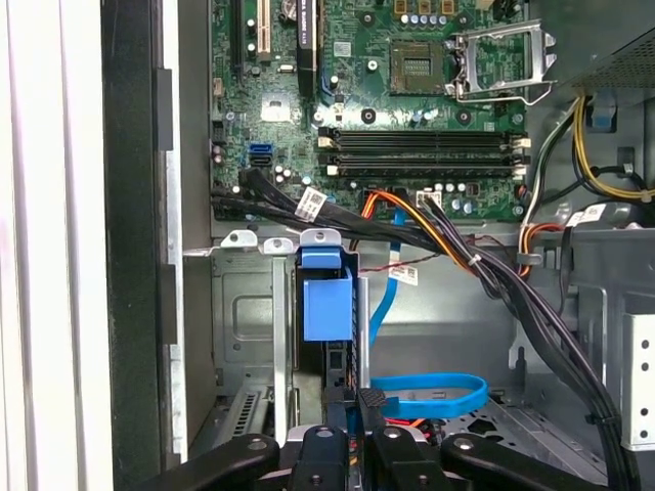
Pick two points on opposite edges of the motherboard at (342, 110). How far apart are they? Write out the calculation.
Physical span ≈ 24.5 cm
Edge pixels: (212, 110), (524, 110)
Span in the image = 524 − 212 = 312 px
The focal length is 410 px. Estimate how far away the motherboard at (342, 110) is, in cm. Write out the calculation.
Depth = focal length × physical span / span in the image = 410 × 24.5 / 312 = 32.2 cm
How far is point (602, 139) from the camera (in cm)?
33.6
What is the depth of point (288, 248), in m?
0.172
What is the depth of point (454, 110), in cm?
31.9
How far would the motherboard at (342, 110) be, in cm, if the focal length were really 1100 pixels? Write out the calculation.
Depth = focal length × physical span / span in the image = 1100 × 24.5 / 312 = 86.4 cm
